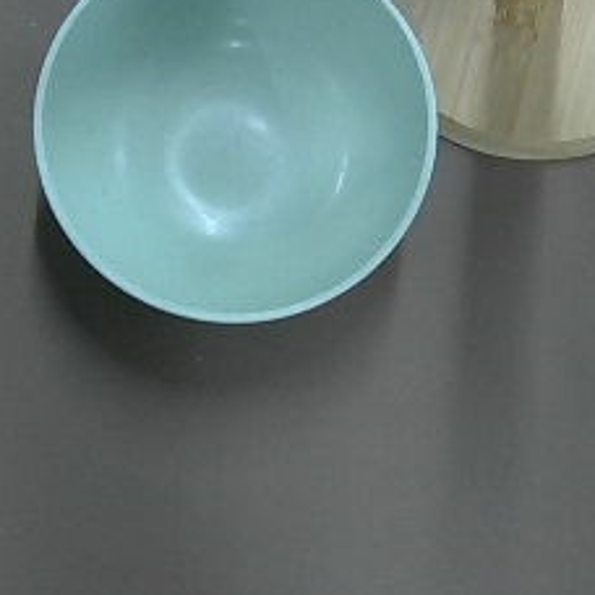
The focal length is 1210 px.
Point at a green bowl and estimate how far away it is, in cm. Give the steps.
Position in the image: (236, 97)
Edges: (56, 37), (413, 215)
Apparent span = √((413 - 56)² + (215 - 37)²) = 399 px
Actual span ≈ 13.4 cm
Depth = focal length · actual span / apparent span = 1210 · 13.4 / 399 = 40.6 cm
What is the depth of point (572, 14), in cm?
45.6
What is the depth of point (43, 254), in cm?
45.3
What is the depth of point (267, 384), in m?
0.44
